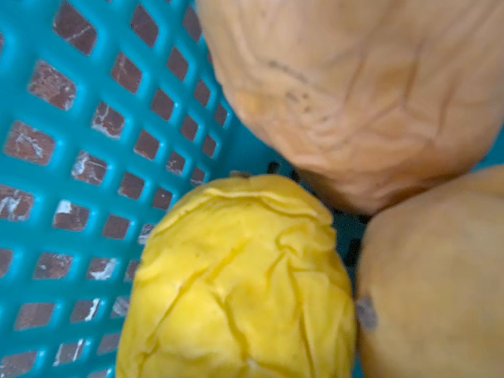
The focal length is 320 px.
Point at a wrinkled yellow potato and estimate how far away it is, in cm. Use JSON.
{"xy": [238, 338], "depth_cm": 6.0}
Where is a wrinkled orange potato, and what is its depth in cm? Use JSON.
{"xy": [364, 31], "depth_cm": 5.3}
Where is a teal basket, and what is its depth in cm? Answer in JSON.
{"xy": [9, 110], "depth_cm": 5.5}
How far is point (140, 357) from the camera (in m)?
0.07
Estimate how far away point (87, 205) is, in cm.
7.5
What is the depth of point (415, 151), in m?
0.07
